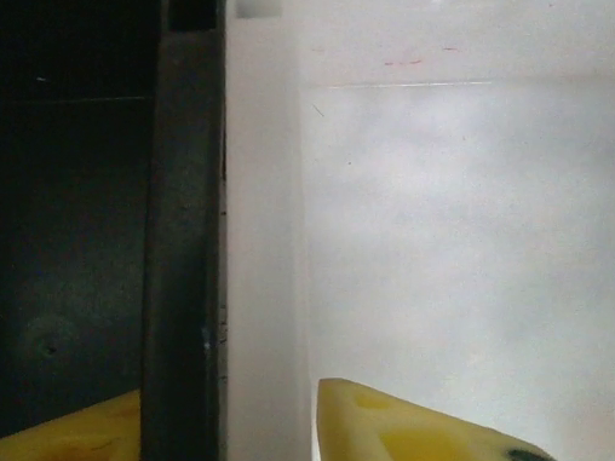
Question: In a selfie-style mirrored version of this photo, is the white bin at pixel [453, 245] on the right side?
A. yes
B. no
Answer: B

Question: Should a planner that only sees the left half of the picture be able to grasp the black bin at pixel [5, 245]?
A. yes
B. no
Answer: A

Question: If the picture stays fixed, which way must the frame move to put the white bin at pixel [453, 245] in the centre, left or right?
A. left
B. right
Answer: B

